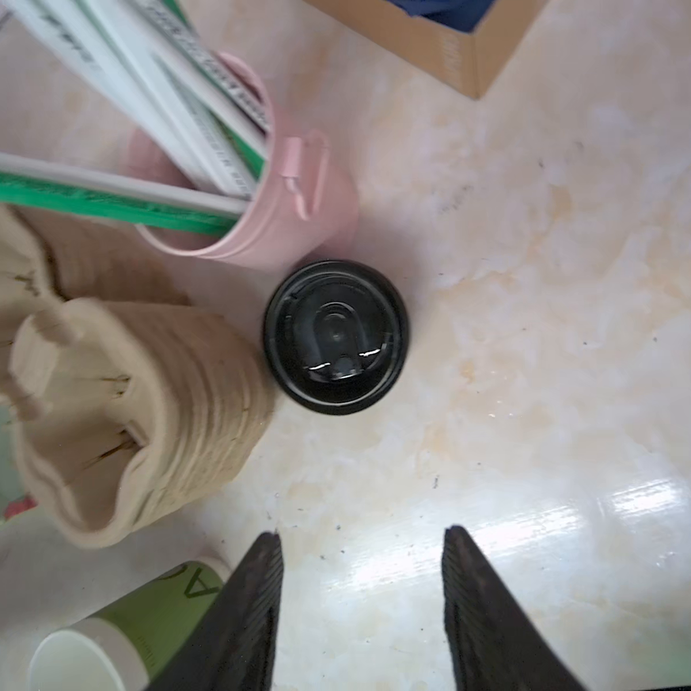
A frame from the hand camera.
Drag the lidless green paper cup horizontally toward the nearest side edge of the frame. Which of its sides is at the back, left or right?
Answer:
Right
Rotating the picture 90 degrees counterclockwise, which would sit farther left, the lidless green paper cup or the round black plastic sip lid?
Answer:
The round black plastic sip lid
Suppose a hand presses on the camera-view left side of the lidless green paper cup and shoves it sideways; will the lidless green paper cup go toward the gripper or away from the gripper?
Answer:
Toward the gripper
